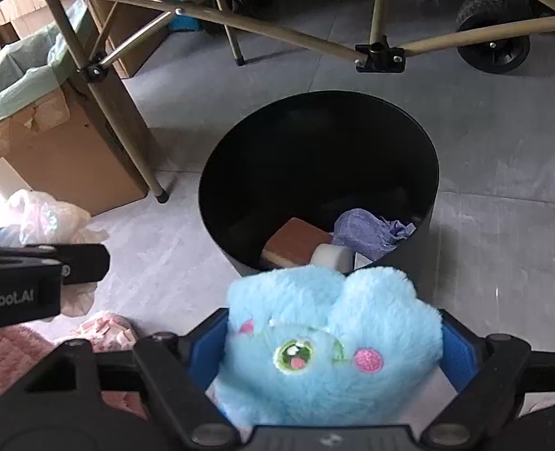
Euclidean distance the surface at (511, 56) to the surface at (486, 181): 329 mm
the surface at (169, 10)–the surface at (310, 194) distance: 290 mm
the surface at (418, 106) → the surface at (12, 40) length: 1318 mm
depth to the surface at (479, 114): 699 mm
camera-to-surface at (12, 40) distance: 1062 mm
